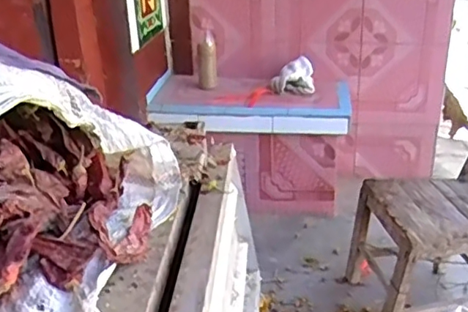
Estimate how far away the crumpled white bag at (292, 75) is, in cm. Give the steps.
Opposite edges: (269, 85), (314, 85)
True size: about 14.9 cm
Apparent size = 314 - 269 = 45 px
Focal length: about 560 px
Distance from the camera = focal length * true size / apparent size = 560 * 14.9 / 45 = 185.4 cm
